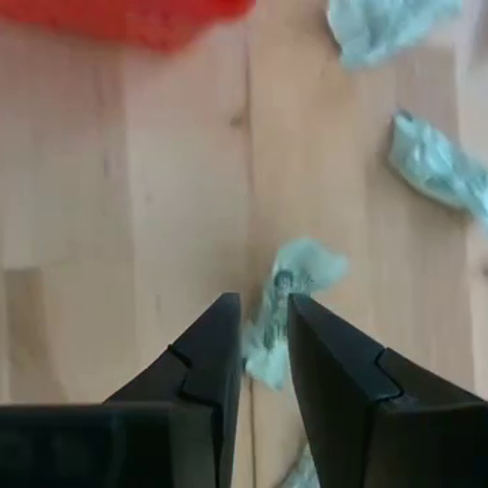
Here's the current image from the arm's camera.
To bring the red basket at pixel 103,22 to the pale green paper packet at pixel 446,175, should the robot move it toward the left or the right side of the image?
Answer: right
Which way, up or down in the image, would the pale green paper packet have to slide to end up at the red basket at pixel 103,22?
Answer: up
